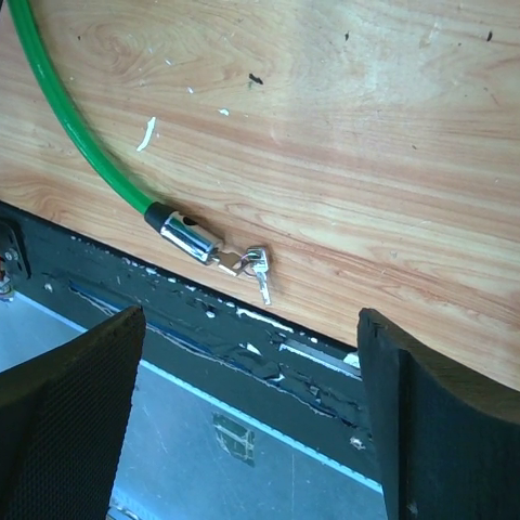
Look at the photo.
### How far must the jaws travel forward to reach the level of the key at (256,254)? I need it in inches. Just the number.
5

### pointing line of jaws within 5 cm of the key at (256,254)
no

